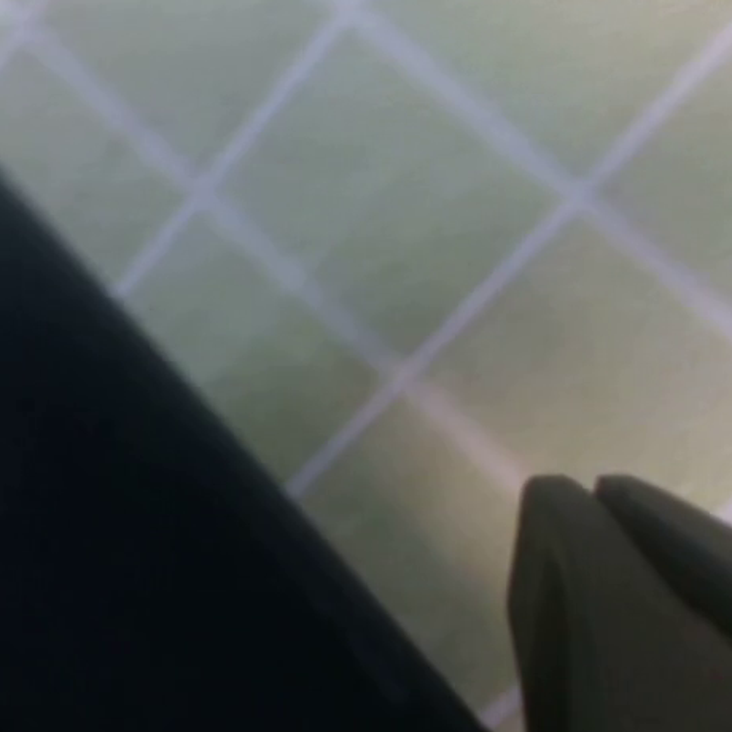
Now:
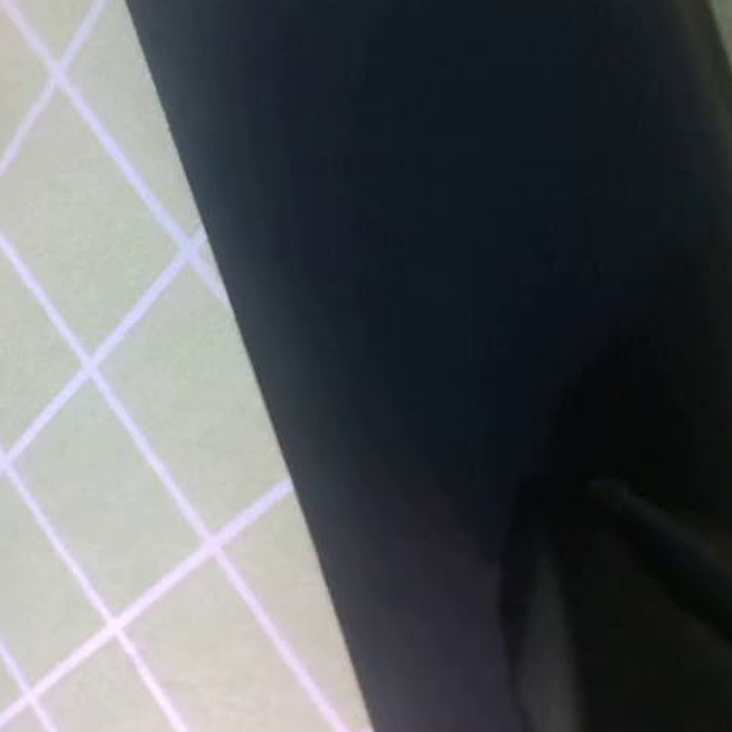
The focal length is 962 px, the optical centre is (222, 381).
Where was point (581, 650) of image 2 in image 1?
on the gripper
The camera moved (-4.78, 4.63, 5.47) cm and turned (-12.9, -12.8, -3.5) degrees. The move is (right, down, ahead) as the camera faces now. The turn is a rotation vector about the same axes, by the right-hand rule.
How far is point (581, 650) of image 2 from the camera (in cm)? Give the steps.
Match in image 1: it moves with the camera, so can't triangulate
Depth ~ 8.0 cm
